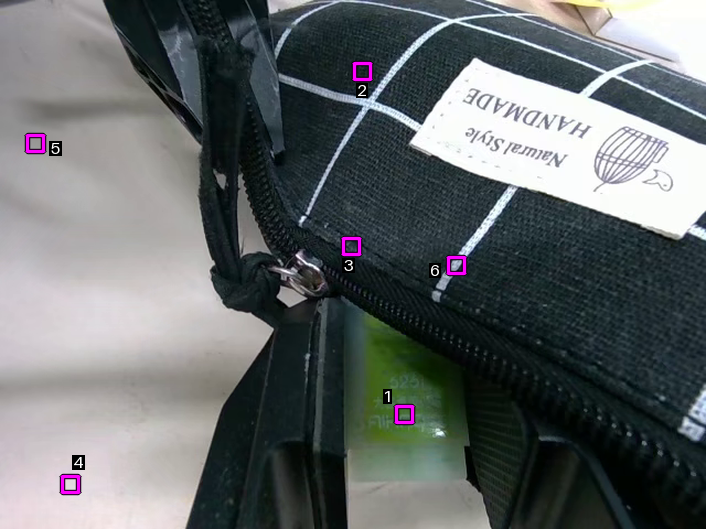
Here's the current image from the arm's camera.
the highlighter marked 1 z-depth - 7.7 cm
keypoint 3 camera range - 8.5 cm
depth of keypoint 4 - 12.3 cm
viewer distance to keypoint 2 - 10.1 cm
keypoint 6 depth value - 7.5 cm
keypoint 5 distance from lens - 16.3 cm
